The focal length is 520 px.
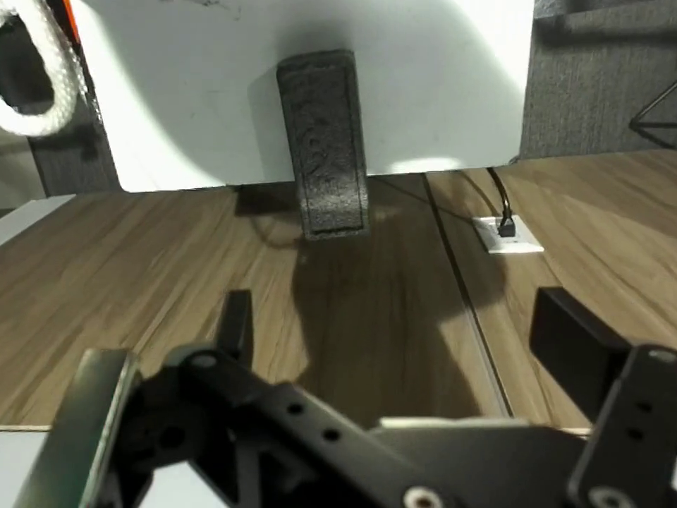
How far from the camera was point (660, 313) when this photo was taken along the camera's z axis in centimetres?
64.6

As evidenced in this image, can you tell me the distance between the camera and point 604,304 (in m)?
0.67

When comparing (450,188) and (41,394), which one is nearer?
(41,394)

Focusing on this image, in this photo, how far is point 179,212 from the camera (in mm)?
1123

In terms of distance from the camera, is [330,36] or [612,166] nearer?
[330,36]

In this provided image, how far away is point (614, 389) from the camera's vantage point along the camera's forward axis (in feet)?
0.34

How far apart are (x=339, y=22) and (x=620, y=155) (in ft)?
3.64

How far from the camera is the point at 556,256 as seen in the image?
80.3 centimetres

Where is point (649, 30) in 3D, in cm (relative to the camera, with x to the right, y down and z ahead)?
(66.8, -48.2, 116.9)

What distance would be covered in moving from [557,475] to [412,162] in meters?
0.31

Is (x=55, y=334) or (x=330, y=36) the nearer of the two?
(x=330, y=36)

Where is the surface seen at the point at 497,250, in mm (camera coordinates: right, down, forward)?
(251, -5, 840)

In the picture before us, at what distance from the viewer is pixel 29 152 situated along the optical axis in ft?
4.23

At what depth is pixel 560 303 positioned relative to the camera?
14.9 centimetres

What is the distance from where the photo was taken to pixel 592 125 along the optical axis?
1.26 metres

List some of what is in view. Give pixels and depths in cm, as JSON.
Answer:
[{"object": "wall outlet", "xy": [508, 243], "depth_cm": 85.7}, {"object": "white plate", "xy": [437, 106], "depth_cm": 35.5}, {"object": "dark oblong block", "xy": [325, 141], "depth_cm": 33.8}]

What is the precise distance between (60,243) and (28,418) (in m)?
0.56

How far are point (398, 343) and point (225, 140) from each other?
0.36 m
